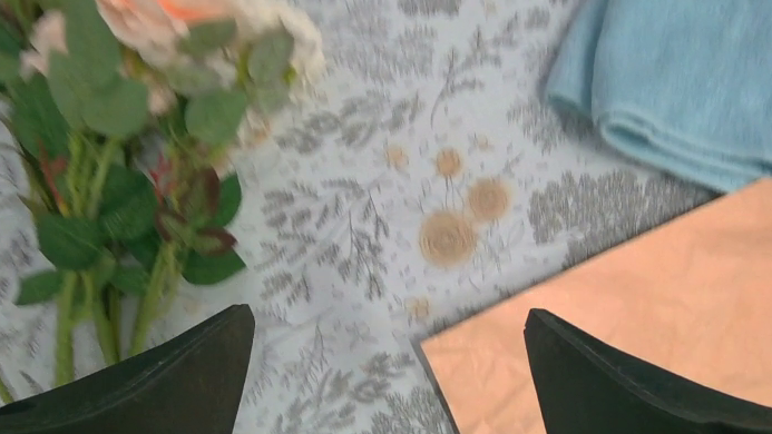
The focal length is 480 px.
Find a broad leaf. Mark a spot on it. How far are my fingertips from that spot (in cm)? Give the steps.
Where the fingertips would meet: at (390, 314), depth ~ 14.9 cm
Broad leaf: at (39, 288), depth ~ 26.8 cm
Forward = object depth - fingertip depth = 26.8 - 14.9 = 11.9 cm
Right of the fingertips ~ -20.0 cm
Down from the fingertips ~ 0.1 cm
Total distance = sqrt(forward**2 + right**2 + down**2) = sqrt(11.9**2 + (-20.0)**2 + 0.1**2) = 23.3 cm
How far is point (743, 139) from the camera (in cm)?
33.1
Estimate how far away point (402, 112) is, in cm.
34.6
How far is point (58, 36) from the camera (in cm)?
24.8
